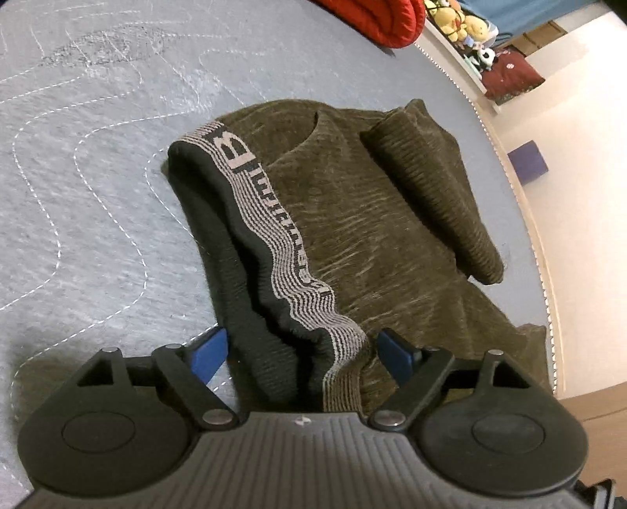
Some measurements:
**Is the separation between point (111,191) and the camera under 300 millimeters? (yes/no)**
yes

**Q: distance between the purple box @ (526,162) and the grey quilted mattress @ (98,176) (millimeters)? Just the number.**
1734

**Depth estimate for point (288,220), please. [millimeters] Just the number.**
165

**Which one is less deep in the scene, the grey quilted mattress @ (98,176) or point (447,150)?**
grey quilted mattress @ (98,176)

**Which one is closer to the lens, point (385,273) or the purple box @ (526,162), in this image?**
point (385,273)

